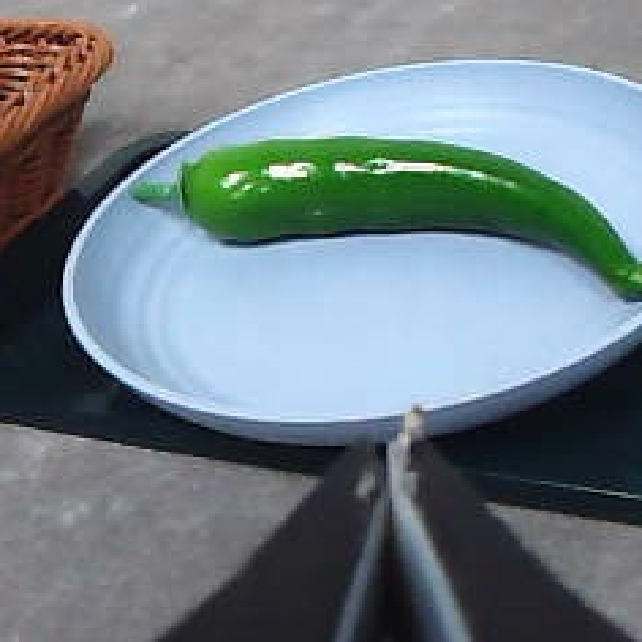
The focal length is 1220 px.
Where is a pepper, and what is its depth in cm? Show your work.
Position in the image: (273, 189)
Opposite edges: (181, 169), (614, 231)
Apparent span = sqrt((614 - 181)**2 + (231 - 169)**2) = 437 px
Real span ~ 14.2 cm
Distance = focal length * real span / apparent span = 1220 * 14.2 / 437 = 39.6 cm
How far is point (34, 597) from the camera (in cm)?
29.8
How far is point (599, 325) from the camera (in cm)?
33.9
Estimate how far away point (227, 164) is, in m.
0.395
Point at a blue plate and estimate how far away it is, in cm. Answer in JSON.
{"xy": [297, 344], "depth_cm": 35.8}
